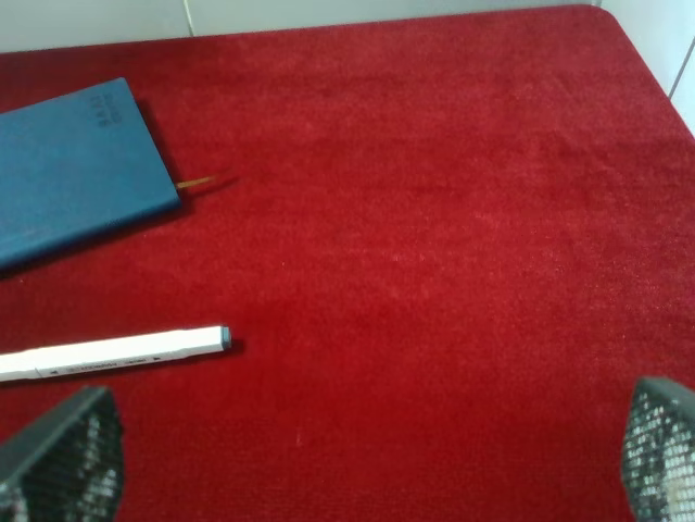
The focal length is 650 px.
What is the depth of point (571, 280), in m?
0.451
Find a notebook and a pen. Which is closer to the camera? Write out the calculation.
Notebook: at (83, 171), depth: about 50.5 cm
Pen: at (66, 359), depth: about 40.2 cm
Depths: 40.2 < 50.5
Closer to the camera: pen
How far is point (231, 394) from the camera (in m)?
0.400
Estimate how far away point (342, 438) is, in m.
0.381
